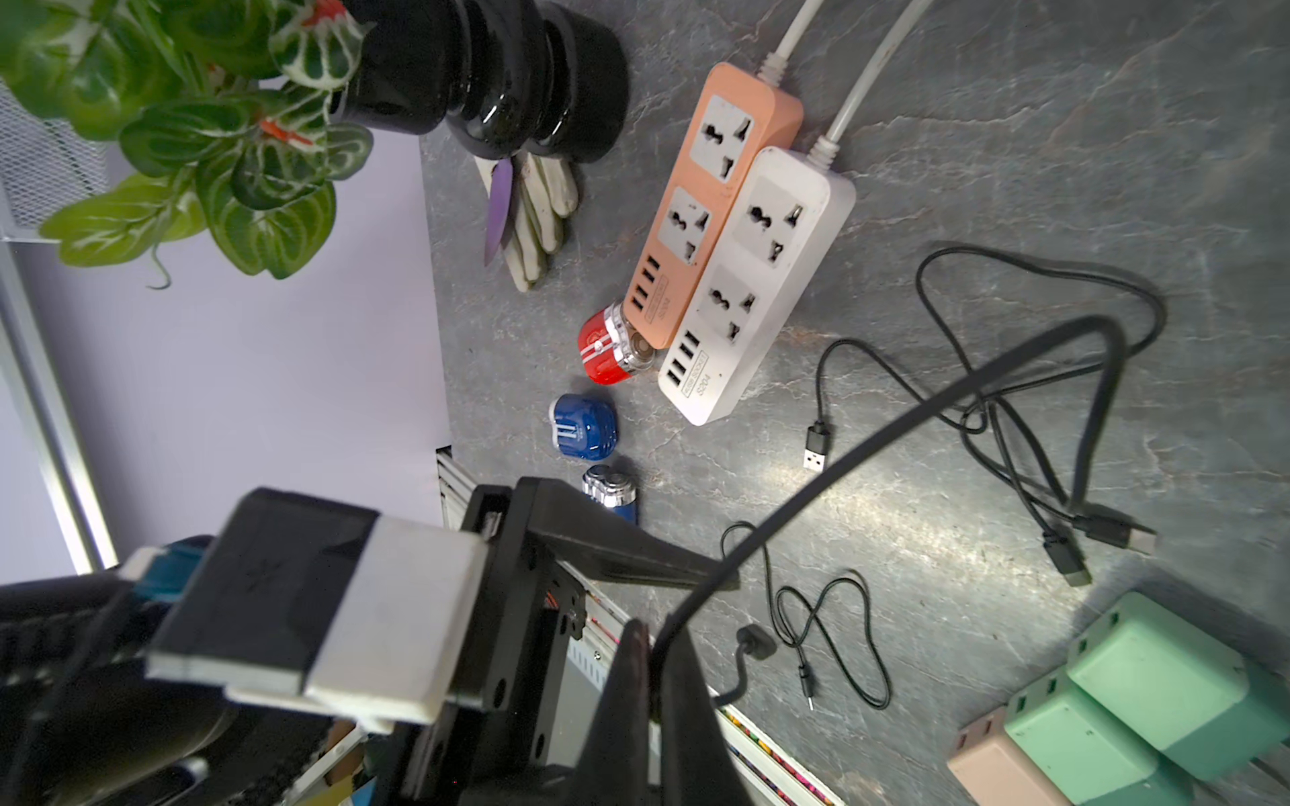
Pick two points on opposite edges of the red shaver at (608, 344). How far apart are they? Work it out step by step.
True size ≈ 5.5 cm
Edges: (590, 318), (631, 375)
Size in the image = √((631 − 590)² + (375 − 318)²) = 70 px
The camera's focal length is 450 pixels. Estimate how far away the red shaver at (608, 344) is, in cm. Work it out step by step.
Depth = focal length × true size / size in the image = 450 × 5.5 / 70 = 35.4 cm
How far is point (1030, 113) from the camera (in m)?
0.184
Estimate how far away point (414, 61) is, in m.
0.241
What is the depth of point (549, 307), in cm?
44.9
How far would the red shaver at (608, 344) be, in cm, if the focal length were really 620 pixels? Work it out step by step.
Depth = focal length × true size / size in the image = 620 × 5.5 / 70 = 48.7 cm
